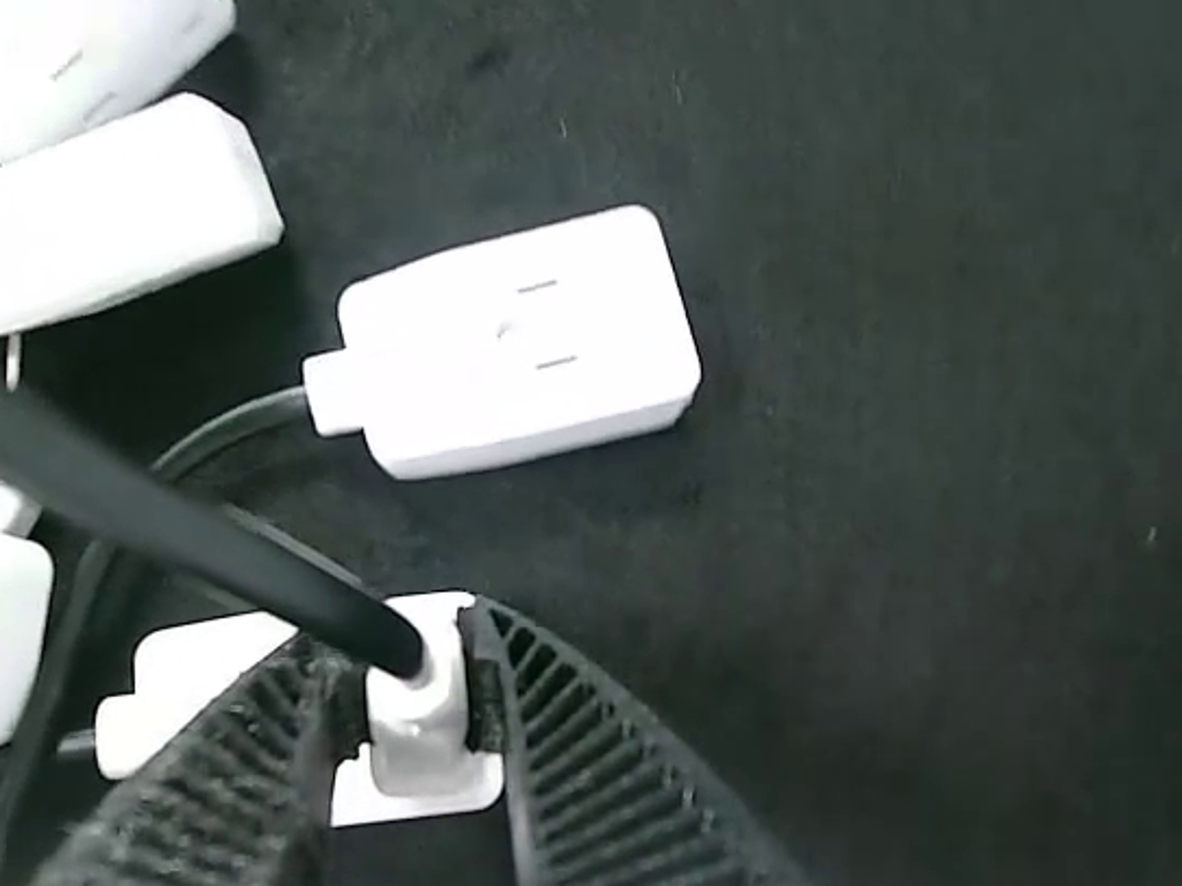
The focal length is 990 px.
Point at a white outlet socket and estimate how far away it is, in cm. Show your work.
Pixel: (512, 340)
Edge pixels: (308, 401), (683, 307)
Apparent size = √((683 - 308)² + (401 - 307)²) = 387 px
Physical size ≈ 5.6 cm
Depth = focal length × physical size / apparent size = 990 × 5.6 / 387 = 14.3 cm
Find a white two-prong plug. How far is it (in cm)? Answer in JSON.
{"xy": [416, 739], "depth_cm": 12.0}
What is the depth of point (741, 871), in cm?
8.8
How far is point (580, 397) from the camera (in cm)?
14.0
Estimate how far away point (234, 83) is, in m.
0.17
